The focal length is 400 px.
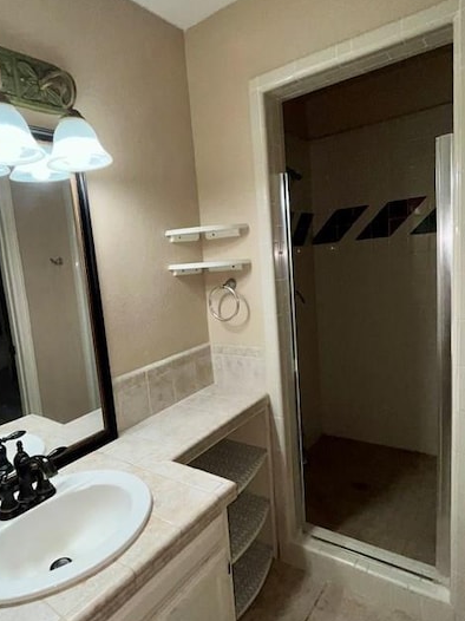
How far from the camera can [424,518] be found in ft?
6.98

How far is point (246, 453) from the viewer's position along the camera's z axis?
1.85 metres

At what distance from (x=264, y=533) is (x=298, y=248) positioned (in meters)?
1.76

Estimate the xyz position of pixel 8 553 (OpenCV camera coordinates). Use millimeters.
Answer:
(-584, 633, 964)

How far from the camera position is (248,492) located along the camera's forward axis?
6.33 feet

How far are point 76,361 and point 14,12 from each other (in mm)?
1131

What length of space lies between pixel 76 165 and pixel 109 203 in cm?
29

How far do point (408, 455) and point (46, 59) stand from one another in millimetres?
2947

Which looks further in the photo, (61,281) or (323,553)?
(323,553)

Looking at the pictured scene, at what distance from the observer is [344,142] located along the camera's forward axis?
2.81 m

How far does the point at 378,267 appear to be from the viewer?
280 centimetres

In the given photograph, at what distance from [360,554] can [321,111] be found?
2.54 meters

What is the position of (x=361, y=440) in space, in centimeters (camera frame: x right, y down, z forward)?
(92, 96, 301)

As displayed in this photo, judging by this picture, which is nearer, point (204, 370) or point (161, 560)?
point (161, 560)

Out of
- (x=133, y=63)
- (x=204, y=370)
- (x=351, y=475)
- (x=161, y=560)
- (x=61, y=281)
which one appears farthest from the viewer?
(x=351, y=475)

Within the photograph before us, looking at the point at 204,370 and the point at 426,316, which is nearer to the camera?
the point at 204,370

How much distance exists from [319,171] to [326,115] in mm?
350

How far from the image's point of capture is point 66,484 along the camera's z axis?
1.17 meters

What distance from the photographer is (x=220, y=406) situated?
1.73m

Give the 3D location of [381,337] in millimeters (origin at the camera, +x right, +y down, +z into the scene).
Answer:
(993, 190, 2857)

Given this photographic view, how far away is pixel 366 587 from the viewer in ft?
5.69

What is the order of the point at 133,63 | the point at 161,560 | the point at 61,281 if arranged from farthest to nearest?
the point at 133,63 > the point at 61,281 > the point at 161,560

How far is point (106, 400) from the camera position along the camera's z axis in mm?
1471
